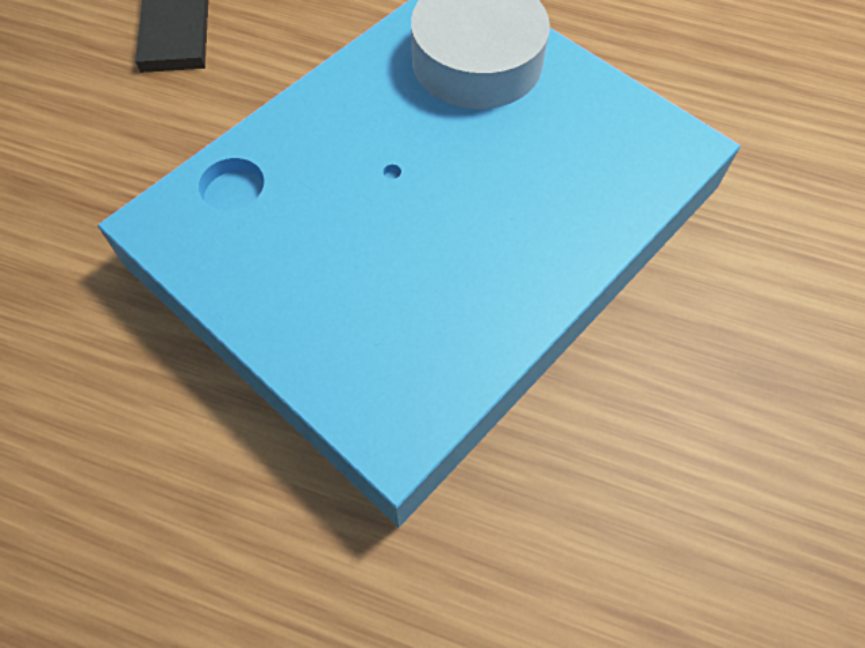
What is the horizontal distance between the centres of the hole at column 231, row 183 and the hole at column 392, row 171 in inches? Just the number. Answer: 2.1
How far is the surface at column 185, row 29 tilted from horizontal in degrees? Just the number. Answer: 0
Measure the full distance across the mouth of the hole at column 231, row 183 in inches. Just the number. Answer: 0.9
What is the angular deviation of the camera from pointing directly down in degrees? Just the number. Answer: 28
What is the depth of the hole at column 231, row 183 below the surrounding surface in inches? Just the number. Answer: 0.3
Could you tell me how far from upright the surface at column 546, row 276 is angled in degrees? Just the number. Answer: 90
